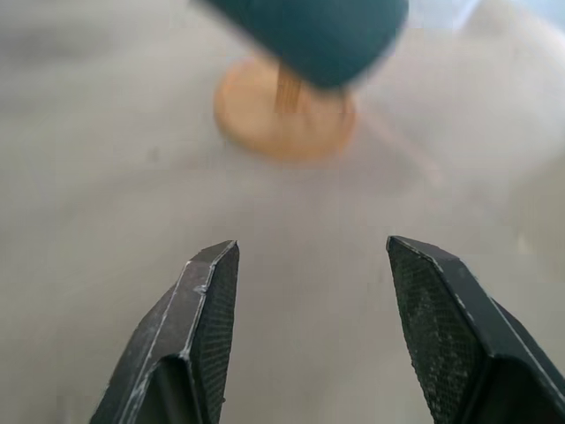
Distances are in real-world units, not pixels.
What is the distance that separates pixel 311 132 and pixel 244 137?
55mm

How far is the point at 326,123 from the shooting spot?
0.294 meters

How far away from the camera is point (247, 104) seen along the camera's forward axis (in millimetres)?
294

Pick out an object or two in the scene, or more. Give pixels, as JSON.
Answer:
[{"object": "mug", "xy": [308, 35]}]

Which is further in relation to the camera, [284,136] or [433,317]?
[284,136]

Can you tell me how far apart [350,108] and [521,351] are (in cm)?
28.9

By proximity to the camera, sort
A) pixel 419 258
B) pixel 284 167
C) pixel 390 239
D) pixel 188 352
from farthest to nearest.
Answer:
pixel 284 167, pixel 390 239, pixel 419 258, pixel 188 352

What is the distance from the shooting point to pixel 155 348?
0.060m

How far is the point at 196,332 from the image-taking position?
0.204ft

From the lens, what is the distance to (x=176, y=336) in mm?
61

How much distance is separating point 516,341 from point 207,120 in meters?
0.272

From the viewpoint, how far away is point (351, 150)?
29.0 cm

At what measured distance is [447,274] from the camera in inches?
2.79

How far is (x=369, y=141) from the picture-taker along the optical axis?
299 millimetres

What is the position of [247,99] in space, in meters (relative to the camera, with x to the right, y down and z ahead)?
(-0.026, -0.096, 0.297)

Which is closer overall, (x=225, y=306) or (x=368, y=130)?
(x=225, y=306)

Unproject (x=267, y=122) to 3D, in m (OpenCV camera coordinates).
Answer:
(-0.008, -0.073, 0.285)
